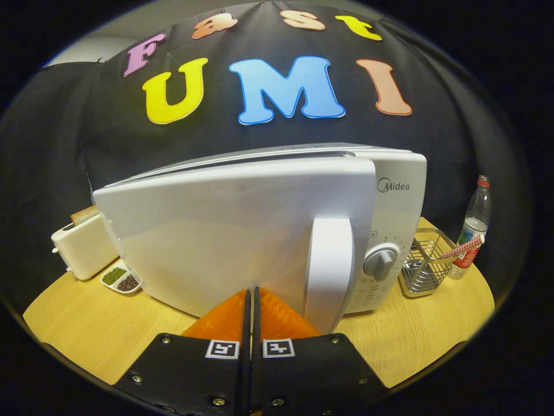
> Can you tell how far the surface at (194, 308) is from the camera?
About 19.6 centimetres.
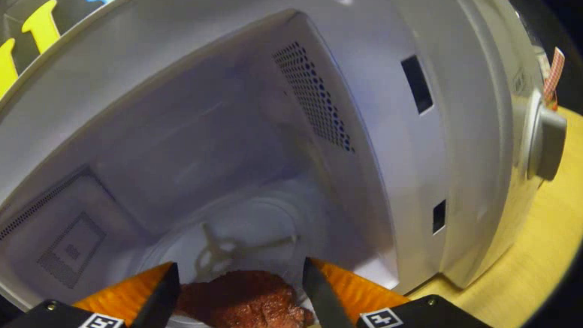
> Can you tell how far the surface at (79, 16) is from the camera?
About 28.9 centimetres.
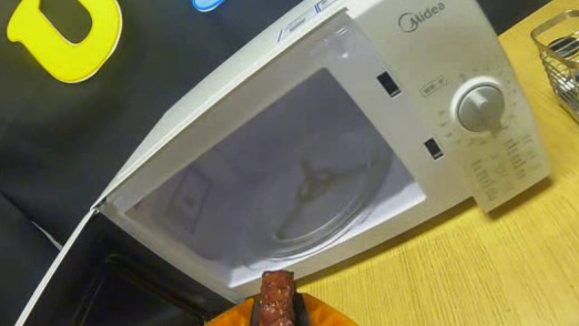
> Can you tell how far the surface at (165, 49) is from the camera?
About 66.1 centimetres.
